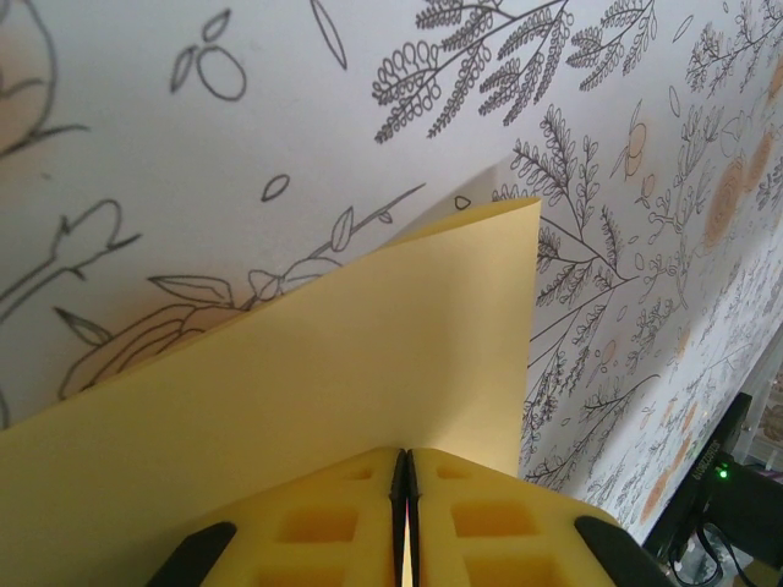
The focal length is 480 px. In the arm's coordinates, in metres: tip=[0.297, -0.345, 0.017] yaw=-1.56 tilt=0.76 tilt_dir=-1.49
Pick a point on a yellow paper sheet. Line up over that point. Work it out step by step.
Yellow paper sheet: at (400, 349)
Where the gripper would land: (399, 464)
Gap right in the image ~ -0.002 m
Gap up in the image ~ 0.028 m
Image right, in the arm's axes = (cos(yaw), sin(yaw)) = (cos(-1.56), sin(-1.56)) = (0.011, -1.000)
Image up, in the arm's axes = (-sin(yaw), cos(yaw)) = (1.000, 0.011)
Move = gap right * image right + gap up * image up = -0.002 * (0.011, -1.000) + 0.028 * (1.000, 0.011) = (0.028, 0.002) m
New position = tip + move = (0.297, -0.345) + (0.028, 0.002) = (0.325, -0.343) m
Length of the move = sqrt(0.028**2 + 0.002**2) = 0.028 m
Lined up before the move (within 0.02 m)? 0.028 >= 0.02, so no
